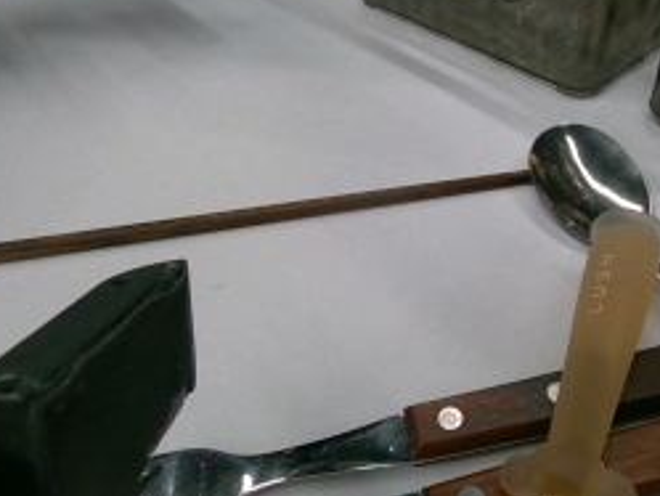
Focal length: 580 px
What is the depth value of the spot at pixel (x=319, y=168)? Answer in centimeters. ~21.4 cm
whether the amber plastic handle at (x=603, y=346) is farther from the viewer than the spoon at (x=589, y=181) no
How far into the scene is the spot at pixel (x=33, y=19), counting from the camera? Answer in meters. ~0.361 m
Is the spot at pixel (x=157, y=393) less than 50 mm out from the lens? no
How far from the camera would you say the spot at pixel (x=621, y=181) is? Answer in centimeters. ~16.6 cm
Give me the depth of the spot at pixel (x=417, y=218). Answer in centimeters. ~18.7 cm
